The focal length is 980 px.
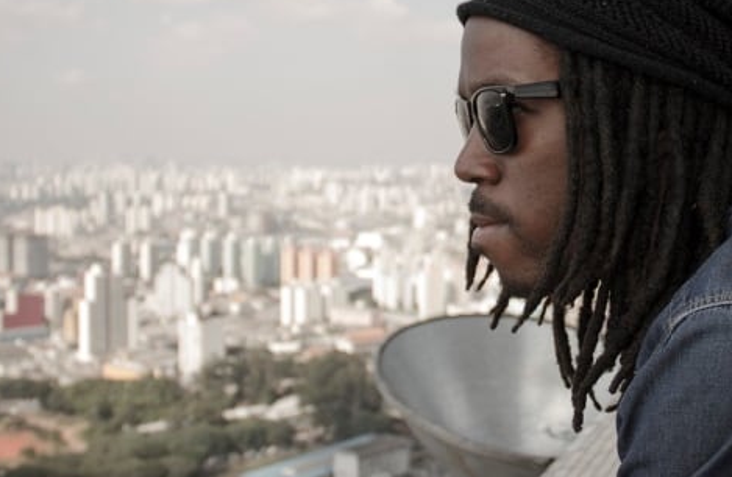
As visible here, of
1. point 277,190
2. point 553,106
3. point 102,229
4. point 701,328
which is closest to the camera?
point 701,328

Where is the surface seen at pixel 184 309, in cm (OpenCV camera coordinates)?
(-414, 162, 2271)

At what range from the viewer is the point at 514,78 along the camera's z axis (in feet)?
2.55

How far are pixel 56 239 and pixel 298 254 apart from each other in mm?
6302

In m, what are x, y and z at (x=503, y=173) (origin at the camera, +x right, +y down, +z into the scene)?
(0.11, -0.05, 0.80)

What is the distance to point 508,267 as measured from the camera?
815mm

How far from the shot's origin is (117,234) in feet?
94.2

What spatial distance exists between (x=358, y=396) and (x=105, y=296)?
18.5ft

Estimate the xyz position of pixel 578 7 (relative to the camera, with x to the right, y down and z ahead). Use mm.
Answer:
(163, -178, 736)

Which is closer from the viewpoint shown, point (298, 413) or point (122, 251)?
point (298, 413)

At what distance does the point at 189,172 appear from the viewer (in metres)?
40.7

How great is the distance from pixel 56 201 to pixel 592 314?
1166 inches

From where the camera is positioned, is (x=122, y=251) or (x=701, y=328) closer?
(x=701, y=328)

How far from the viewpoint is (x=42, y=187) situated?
29.3 m

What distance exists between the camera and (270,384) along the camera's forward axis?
58.8ft

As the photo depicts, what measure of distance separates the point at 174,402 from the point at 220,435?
1.73 m

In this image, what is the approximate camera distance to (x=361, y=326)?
2287 centimetres

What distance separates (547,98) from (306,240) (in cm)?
2887

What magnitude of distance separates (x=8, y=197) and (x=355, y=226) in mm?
11642

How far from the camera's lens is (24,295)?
19.7 meters

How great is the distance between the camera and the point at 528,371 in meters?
4.10

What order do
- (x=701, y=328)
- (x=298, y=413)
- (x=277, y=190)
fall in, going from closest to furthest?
(x=701, y=328) < (x=298, y=413) < (x=277, y=190)

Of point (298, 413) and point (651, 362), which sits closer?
point (651, 362)
